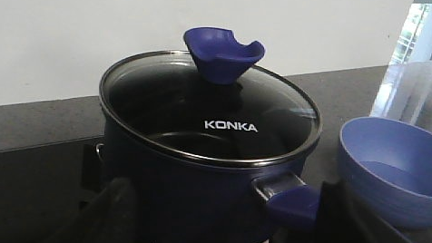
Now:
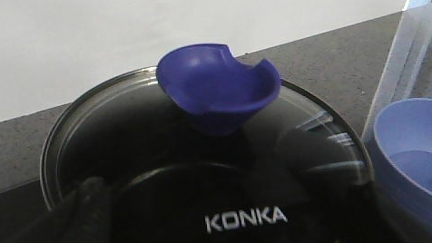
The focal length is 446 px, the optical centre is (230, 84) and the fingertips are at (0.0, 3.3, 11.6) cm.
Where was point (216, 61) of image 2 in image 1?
[223, 39]
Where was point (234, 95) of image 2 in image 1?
[232, 54]
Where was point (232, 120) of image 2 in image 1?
[229, 70]
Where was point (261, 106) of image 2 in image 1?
[249, 61]
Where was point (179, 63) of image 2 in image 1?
[198, 35]
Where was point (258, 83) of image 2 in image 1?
[249, 52]
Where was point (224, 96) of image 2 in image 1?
[226, 53]
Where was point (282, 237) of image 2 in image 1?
[253, 142]
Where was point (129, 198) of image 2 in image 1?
[154, 115]
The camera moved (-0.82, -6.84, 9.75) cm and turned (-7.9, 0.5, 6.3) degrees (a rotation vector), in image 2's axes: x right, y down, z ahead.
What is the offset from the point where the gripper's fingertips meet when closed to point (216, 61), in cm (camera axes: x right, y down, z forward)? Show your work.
Same point in image 1: (223, 39)
Lens distortion: small
With the camera's turn undone = (223, 39) rotated by (7.9, -0.5, -6.3) degrees = (210, -23)
Shift in y = -23 − 61 = -84 px
Pixels from centre = -23 − 84 = -107 px
Depth = (focal length × move down − pixels from centre × move ahead) / shift = (446 × (-6.84) − (-107) × 9.75) / (-84) = (-3050.64 − (-1043.25)) / (-84) = -2007.39 / (-84) = 23.9 cm
Right of the camera = (x − centre x) × depth / focal length = (216 − 230) × 23.9 / 446 = -0.8 cm
Down from the camera = (y − centre y) × depth / focal length = (61 − 84) × 23.9 / 446 = -1.2 cm
From the fingertips = (right, down, depth) − fingertips = (-0.8, -1.2, 23.9) − (0.0, 3.3, 11.6) = (-0.8, -4.5, 12.3) cm
Between the fingers? no
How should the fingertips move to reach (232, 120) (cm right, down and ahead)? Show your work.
Same point in image 1: (229, 70)
Lens distortion: small
With the camera's turn undone = (229, 70) rotated by (7.9, -0.5, -6.3) degrees = (220, 8)
Shift in y = 8 − 120 = -112 px
Pixels from centre = 8 − 84 = -76 px
Depth = (focal length × move down − pixels from centre × move ahead) / shift = (446 × (-6.84) − (-76) × 9.75) / (-112) = (-3050.64 − (-741)) / (-112) = -2309.64 / (-112) = 20.6 cm
Right of the camera = (x − centre x) × depth / focal length = (232 − 230) × 20.6 / 446 = 0.1 cm
Down from the camera = (y − centre y) × depth / focal length = (120 − 84) × 20.6 / 446 = 1.7 cm
From the fingertips = (right, down, depth) − fingertips = (0.1, 1.7, 20.6) − (0.0, 3.3, 11.6) = (0.1, -1.6, 9.0) cm
Between the fingers? no
